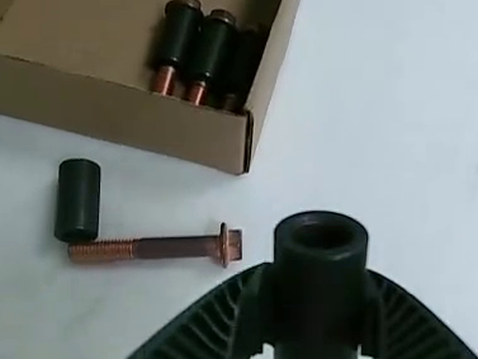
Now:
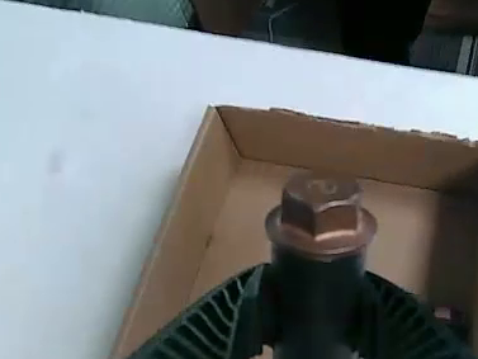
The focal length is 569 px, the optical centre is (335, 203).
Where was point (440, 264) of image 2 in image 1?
[257, 11]
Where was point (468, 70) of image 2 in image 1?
hidden
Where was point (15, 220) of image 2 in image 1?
out of view
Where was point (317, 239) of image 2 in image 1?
moved
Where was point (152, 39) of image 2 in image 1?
out of view
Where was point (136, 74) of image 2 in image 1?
out of view
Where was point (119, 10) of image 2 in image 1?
out of view
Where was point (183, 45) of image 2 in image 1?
out of view
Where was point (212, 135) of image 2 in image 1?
out of view
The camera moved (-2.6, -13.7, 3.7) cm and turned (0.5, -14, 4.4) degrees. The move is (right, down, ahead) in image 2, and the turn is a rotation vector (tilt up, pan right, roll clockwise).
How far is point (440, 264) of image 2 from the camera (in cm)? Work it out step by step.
Match in image 1: (257, 11)
Lens distortion: small
Corrected for the turn = (257, 11) rotated by (-0.5, 14, -4.4) degrees = (382, 19)
Disparity in y = 19 − 264 = -245 px
Pixels from centre = 19 − 203 = -184 px
Depth = (focal length × move down − pixels from centre × move ahead) / disparity = (569 × (-13.7) − (-184) × 3.7) / (-245) = (-7795.3 − (-680.8)) / (-245) = -7114.5 / (-245) = 29.0 cm
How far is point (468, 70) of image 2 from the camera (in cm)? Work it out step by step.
Match in image 1: hidden, so can't triangulate
Depth ≈ 113.4 cm
